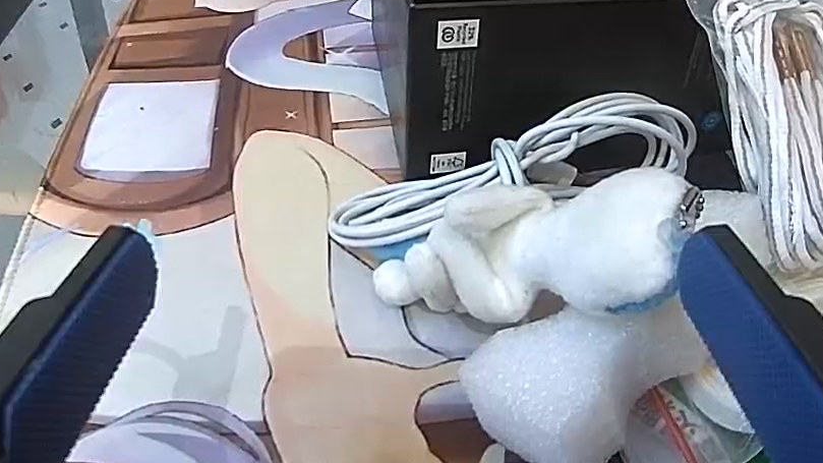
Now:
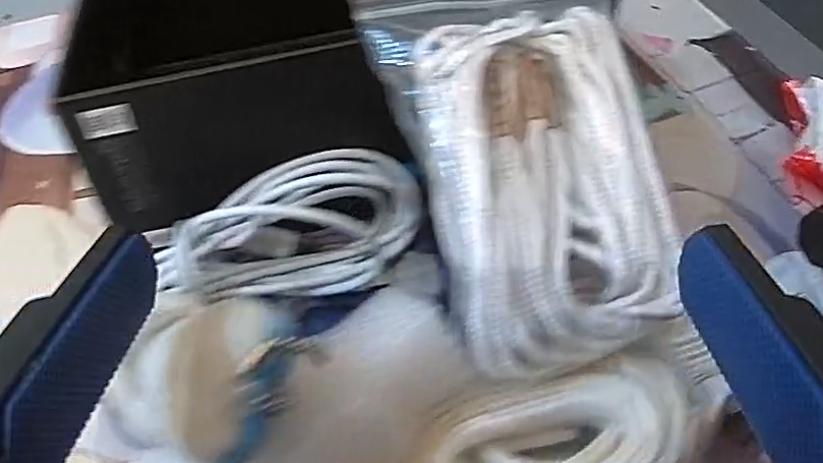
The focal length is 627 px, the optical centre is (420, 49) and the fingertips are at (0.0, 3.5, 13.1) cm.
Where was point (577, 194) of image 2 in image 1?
out of view
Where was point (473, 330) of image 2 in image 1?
[775, 224]
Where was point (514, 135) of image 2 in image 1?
[793, 80]
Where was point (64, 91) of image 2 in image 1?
out of view
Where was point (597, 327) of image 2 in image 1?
out of view
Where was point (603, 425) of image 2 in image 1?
out of view
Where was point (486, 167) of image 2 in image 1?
[779, 100]
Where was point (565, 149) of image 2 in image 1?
out of view
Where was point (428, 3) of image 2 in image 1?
out of view
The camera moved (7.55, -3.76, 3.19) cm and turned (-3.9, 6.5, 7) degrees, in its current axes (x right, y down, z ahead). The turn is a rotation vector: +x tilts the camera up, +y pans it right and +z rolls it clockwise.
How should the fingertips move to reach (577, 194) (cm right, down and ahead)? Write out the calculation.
Same point in image 1: out of view, so can't triangulate
Depth by eye ≈ 15.0 cm
Right of the camera ≈ 3.9 cm
Down from the camera ≈ 3.6 cm
Offset = (right, down, depth) - fingertips = (3.9, 3.6, 15.0) - (0.0, 3.5, 13.1) = (3.9, 0.1, 1.9) cm
Between the fingers? no
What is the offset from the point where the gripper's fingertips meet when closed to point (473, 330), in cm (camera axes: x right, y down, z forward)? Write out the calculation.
Same point in image 1: (775, 224)
Lens distortion: too large to triangulate
Depth by eye ≈ 13.4 cm
Right of the camera ≈ 1.2 cm
Down from the camera ≈ 6.5 cm
Offset = (right, down, depth) - fingertips = (1.2, 6.5, 13.4) - (0.0, 3.5, 13.1) = (1.2, 3.0, 0.3) cm
Between the fingers? no
